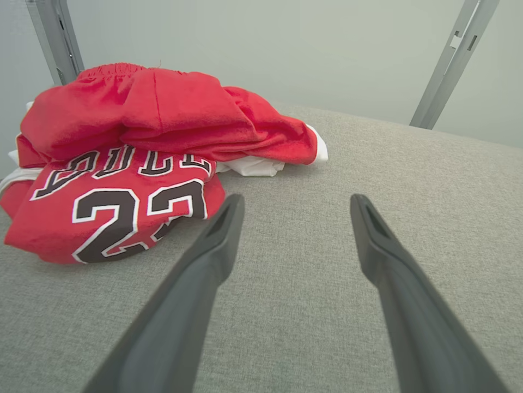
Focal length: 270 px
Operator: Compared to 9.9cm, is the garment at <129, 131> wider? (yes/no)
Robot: yes
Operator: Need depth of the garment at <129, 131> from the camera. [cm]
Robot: approximately 21.1cm
